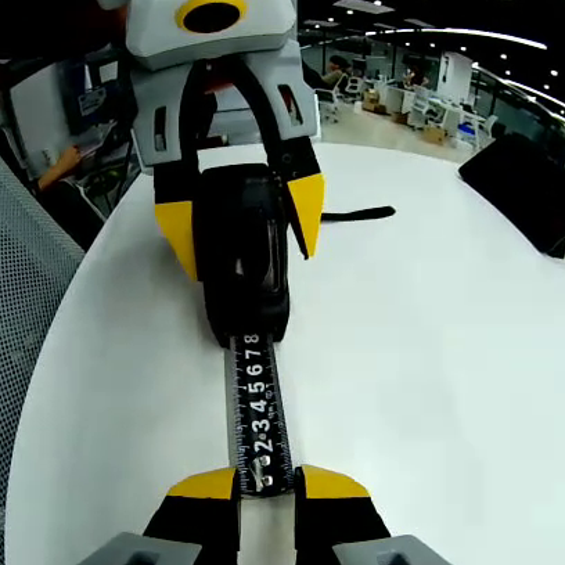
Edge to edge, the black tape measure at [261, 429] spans 0.9 inches.
